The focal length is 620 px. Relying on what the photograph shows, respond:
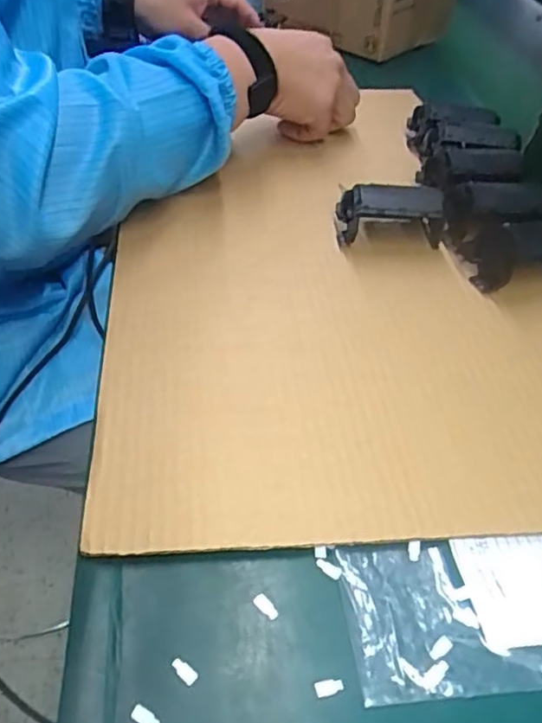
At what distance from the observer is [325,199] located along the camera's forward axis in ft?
1.59

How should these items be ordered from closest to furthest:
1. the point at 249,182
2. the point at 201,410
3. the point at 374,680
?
the point at 374,680 < the point at 201,410 < the point at 249,182

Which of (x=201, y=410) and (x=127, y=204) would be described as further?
(x=127, y=204)

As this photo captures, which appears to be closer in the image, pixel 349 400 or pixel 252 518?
pixel 252 518

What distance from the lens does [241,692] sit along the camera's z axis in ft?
0.80

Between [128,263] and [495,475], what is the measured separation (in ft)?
0.86

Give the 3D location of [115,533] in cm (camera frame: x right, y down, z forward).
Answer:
(-6.8, 7.5, 27.3)

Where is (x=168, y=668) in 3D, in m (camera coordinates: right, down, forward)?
(-0.040, 0.119, 0.245)

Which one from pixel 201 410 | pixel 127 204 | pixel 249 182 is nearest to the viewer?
pixel 201 410

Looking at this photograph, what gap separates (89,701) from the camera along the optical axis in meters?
0.23

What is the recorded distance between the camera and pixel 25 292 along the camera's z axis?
52.7 cm

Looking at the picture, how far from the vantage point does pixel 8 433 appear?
53.5 centimetres

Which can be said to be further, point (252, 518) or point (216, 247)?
point (216, 247)

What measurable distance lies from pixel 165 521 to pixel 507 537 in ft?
0.52

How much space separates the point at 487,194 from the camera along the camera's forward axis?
0.43m

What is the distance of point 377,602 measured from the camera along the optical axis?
0.890 ft

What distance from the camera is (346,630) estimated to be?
262 millimetres

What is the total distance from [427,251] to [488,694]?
29.0 centimetres

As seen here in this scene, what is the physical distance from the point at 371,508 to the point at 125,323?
0.18 meters

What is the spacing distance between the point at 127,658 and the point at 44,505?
2.929ft

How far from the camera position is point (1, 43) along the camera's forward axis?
33.3cm

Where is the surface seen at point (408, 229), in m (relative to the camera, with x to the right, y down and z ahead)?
(0.104, -0.101, 0.471)

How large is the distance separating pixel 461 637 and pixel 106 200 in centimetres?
30.0
